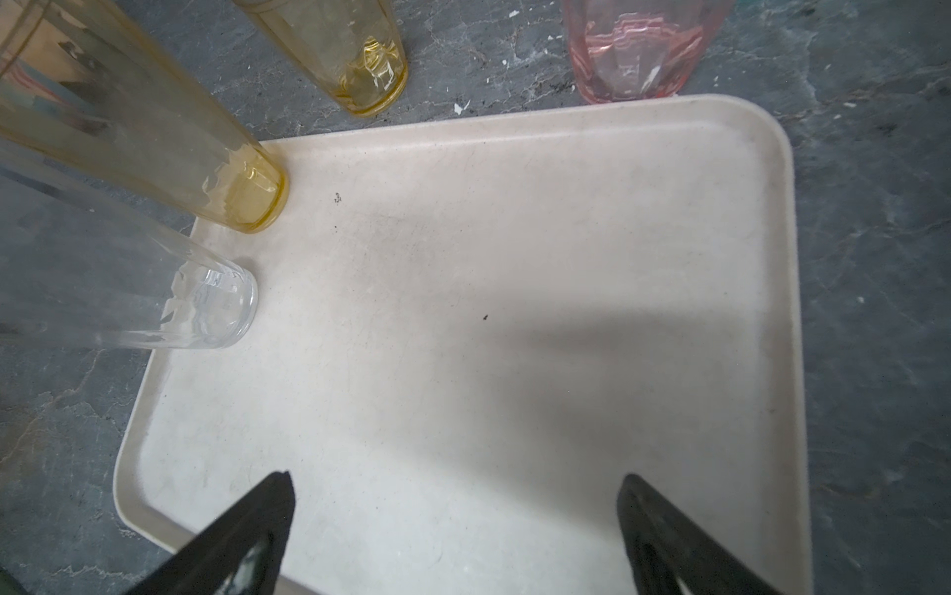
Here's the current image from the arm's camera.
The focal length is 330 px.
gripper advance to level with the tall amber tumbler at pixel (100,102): 12.0 cm
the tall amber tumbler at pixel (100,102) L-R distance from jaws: 16.5 cm to the left
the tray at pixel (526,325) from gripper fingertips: 9.8 cm
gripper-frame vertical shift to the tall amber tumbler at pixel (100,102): 9.4 cm up
